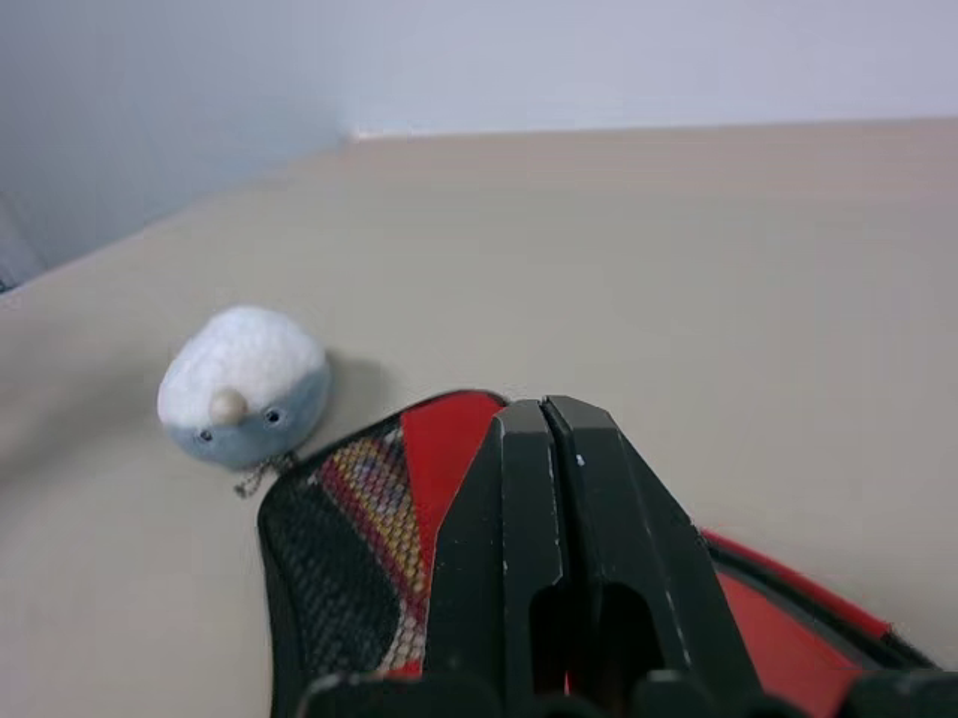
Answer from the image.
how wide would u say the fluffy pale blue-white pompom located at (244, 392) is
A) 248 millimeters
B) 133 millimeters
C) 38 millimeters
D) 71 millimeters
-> D) 71 millimeters
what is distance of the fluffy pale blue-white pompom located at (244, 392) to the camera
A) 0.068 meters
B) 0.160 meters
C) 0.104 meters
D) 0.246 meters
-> D) 0.246 meters
